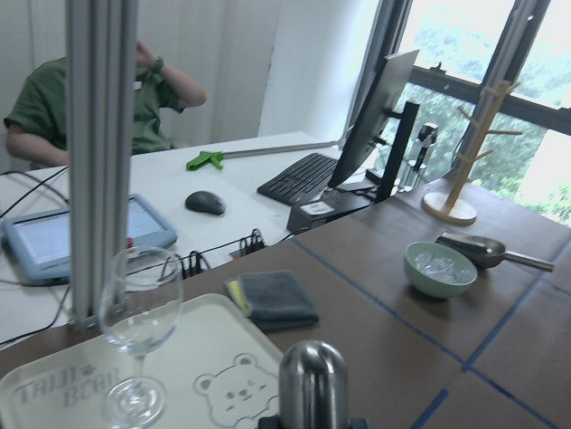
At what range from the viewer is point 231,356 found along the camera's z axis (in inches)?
22.54

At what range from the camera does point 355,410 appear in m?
0.535

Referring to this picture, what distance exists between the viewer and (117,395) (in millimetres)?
485

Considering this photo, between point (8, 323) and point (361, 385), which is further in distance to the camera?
point (8, 323)

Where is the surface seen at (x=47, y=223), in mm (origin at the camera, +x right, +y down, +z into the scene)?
(-508, 18, 896)

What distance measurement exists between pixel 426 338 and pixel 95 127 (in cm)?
57.4

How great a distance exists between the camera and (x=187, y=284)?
689 millimetres

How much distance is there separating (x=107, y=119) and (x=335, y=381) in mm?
407

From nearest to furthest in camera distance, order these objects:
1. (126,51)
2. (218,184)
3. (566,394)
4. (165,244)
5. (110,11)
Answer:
1. (110,11)
2. (126,51)
3. (566,394)
4. (165,244)
5. (218,184)

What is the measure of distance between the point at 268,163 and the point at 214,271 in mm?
811

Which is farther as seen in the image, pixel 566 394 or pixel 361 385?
pixel 566 394

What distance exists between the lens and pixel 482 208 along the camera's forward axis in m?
1.231

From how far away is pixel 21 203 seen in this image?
97.3 centimetres

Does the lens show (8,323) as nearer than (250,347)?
No

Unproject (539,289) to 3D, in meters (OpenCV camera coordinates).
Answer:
(0.540, 0.158, 0.890)

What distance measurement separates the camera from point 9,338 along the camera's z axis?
64.8 centimetres

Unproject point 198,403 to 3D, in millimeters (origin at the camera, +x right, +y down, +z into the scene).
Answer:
(-104, 225, 500)

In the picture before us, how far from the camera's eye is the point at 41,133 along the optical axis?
148.3 cm

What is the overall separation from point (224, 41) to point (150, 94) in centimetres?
98.5

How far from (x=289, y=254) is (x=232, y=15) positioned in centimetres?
200.1

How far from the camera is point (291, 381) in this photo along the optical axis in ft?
0.497

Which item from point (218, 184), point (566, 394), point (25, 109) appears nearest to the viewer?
point (566, 394)

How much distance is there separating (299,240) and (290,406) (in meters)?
0.732
